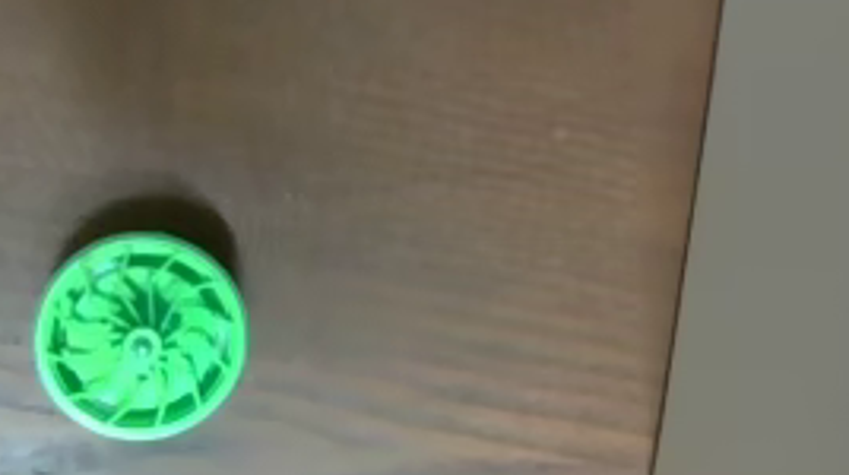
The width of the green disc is 5.0 centimeters.
